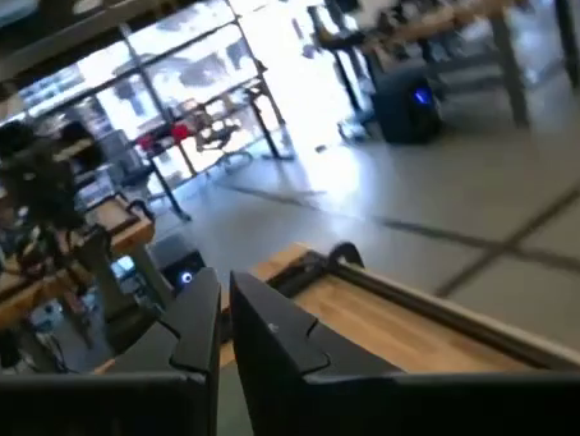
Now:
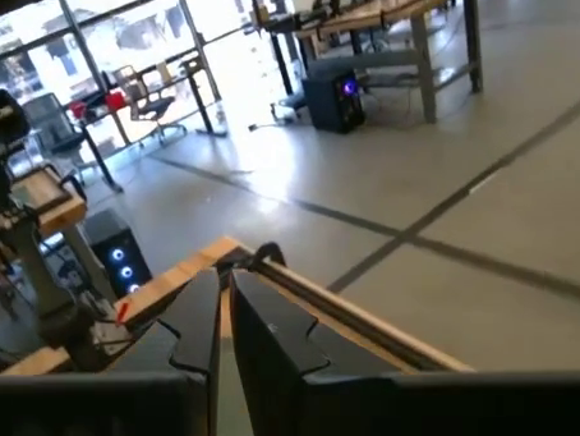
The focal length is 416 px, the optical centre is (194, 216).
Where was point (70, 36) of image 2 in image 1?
[137, 77]
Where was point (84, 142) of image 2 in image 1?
[152, 174]
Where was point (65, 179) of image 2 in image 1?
[133, 203]
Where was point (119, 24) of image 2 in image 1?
[183, 64]
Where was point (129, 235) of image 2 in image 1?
[198, 258]
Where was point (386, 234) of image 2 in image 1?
[481, 247]
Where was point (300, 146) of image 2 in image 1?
[373, 162]
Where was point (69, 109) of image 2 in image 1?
[137, 143]
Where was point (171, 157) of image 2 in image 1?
[238, 184]
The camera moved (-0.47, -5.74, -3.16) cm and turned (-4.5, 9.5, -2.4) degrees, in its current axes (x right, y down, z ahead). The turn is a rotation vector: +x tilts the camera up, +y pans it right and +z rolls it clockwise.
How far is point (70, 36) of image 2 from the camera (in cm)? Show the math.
Match in image 1: (137, 77)
Lens distortion: small
Without the rotation = (137, 77) rotated by (4.5, -9.5, 2.4) degrees = (69, 30)
Parallax in y = 30 - 36 = -6 px, too small to triangulate
Depth by eye ≈ 404.8 cm
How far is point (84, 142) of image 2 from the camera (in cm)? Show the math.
Match in image 1: (152, 174)
Lens distortion: small
Without the rotation = (152, 174) rotated by (4.5, -9.5, 2.4) degrees = (82, 135)
Parallax in y = 135 - 142 = -7 px, too small to triangulate
Depth by eye ≈ 419.9 cm
